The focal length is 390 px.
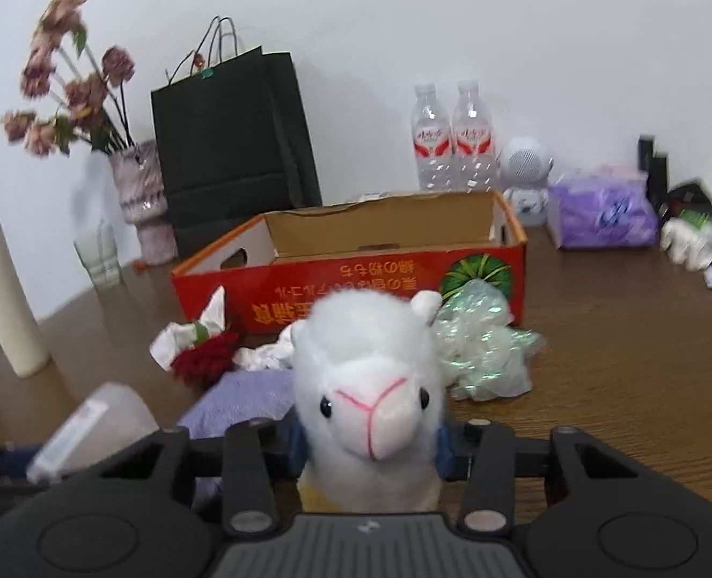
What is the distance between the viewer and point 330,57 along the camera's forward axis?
1.955ft

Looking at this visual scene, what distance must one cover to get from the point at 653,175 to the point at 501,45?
0.312 meters

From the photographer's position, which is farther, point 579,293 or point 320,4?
point 320,4

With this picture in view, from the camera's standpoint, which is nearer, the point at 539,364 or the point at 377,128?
the point at 539,364

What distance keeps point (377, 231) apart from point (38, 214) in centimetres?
110.0

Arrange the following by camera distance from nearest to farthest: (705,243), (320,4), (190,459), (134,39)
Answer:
(190,459)
(705,243)
(320,4)
(134,39)

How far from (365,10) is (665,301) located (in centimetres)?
60.3

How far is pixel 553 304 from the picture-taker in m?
0.335

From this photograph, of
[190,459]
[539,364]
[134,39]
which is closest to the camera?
[190,459]

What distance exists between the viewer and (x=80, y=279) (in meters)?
0.985

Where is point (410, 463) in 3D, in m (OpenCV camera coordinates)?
(0.016, 0.050, 0.106)

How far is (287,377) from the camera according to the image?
239mm

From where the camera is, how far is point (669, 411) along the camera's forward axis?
186 millimetres

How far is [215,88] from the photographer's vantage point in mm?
557

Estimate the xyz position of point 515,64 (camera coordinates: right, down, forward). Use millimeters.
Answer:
(250, -362, 528)

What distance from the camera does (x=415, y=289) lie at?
31.7cm

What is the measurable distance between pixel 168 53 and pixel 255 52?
0.299 m

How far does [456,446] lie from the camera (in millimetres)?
95

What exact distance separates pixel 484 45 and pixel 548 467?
2.106 ft

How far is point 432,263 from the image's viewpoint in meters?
0.304

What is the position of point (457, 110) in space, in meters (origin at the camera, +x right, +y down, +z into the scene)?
(0.153, -0.276, 0.555)

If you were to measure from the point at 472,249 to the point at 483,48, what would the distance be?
1.451 feet

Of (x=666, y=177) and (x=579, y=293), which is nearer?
(x=579, y=293)
